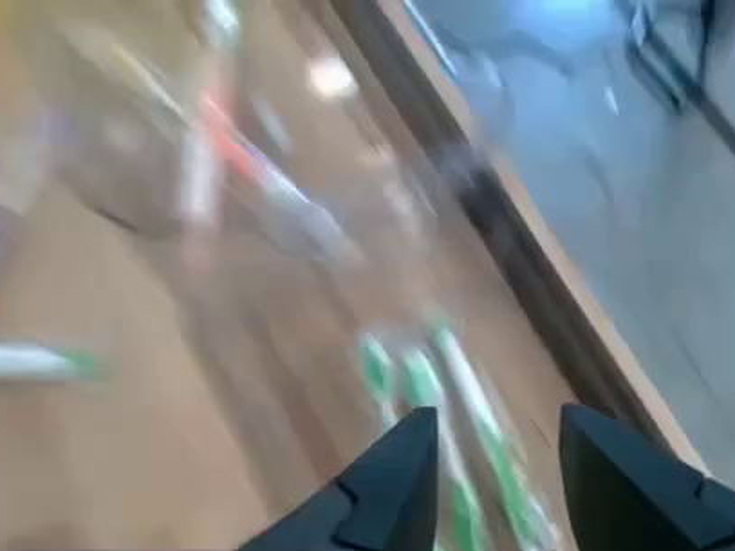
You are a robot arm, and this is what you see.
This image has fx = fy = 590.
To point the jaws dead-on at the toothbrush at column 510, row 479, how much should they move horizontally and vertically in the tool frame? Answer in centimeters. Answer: Right 1.6 centimeters / down 10.6 centimeters
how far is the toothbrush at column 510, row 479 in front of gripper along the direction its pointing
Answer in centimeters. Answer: 13.1 centimeters
